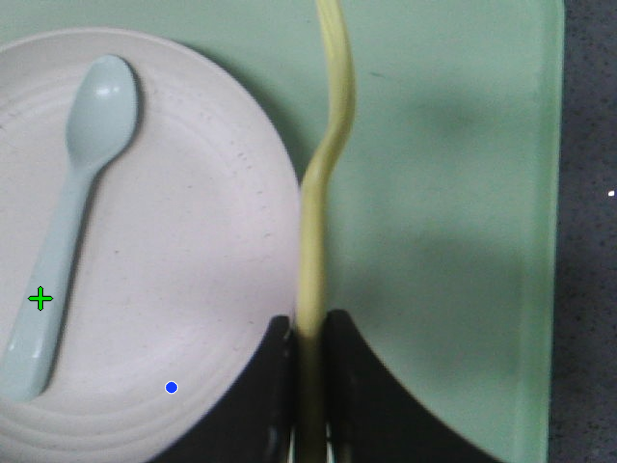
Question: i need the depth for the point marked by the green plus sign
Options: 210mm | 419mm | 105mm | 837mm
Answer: 210mm

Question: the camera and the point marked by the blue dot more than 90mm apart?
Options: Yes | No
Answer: Yes

